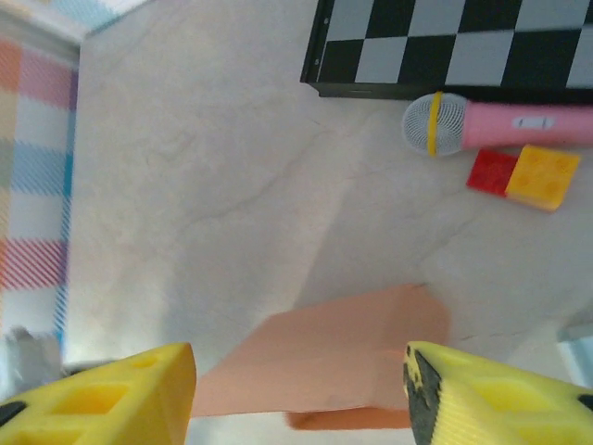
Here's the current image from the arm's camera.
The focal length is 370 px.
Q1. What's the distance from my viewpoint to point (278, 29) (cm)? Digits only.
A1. 43.3

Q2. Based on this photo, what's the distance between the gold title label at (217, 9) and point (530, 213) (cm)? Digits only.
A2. No gold title label visible

